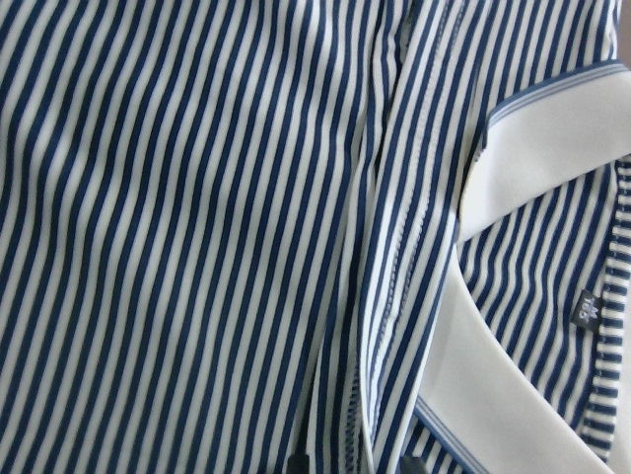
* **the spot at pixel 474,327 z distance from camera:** 7 inches
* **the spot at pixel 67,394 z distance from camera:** 6 inches
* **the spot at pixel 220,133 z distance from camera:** 6 inches
